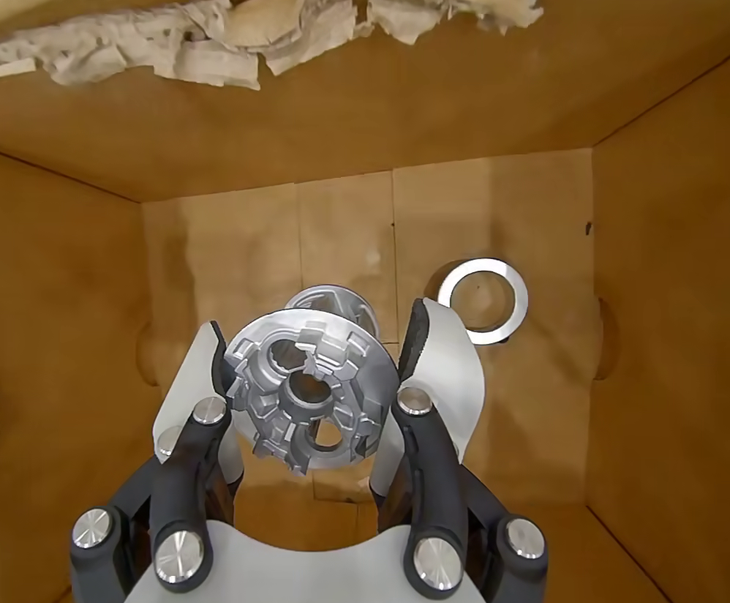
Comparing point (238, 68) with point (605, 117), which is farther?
point (605, 117)

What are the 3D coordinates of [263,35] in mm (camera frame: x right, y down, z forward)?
(-26, -68, 86)

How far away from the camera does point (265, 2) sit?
85mm

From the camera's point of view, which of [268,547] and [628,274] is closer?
[268,547]

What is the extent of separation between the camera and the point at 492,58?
0.116 meters

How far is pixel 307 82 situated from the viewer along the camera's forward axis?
0.118 m

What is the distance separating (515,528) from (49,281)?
0.211m

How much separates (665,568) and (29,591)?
0.295 m

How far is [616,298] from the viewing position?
0.666ft

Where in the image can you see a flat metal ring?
(481,299)

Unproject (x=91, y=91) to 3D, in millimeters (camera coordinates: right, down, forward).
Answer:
(-89, -69, 102)

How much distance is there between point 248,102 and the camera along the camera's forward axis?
0.125 meters

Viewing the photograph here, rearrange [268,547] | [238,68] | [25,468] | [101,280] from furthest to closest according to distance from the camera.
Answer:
1. [101,280]
2. [25,468]
3. [238,68]
4. [268,547]

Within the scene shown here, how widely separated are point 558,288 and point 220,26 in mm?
216

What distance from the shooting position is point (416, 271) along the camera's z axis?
0.227m

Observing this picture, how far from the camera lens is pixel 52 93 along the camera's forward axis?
0.099 meters

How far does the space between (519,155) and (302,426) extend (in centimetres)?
20.4

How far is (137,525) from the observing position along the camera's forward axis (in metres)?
0.065

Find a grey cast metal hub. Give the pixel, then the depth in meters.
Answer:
(312,391), 0.112 meters
